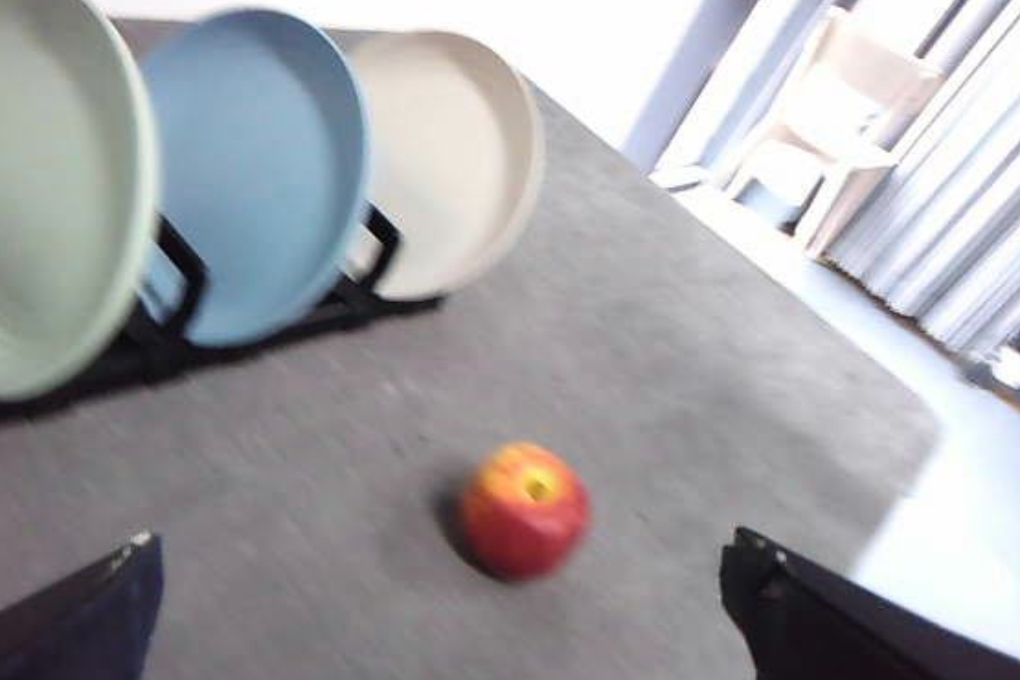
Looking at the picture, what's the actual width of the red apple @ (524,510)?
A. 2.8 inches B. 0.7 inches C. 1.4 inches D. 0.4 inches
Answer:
A
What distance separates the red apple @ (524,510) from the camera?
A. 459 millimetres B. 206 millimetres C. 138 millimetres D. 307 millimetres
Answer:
A
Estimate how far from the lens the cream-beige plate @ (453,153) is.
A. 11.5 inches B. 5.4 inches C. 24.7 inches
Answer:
C
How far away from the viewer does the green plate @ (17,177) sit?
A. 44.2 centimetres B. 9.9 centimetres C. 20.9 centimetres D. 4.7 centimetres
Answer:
A
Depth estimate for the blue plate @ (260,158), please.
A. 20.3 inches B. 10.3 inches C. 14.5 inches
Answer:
A
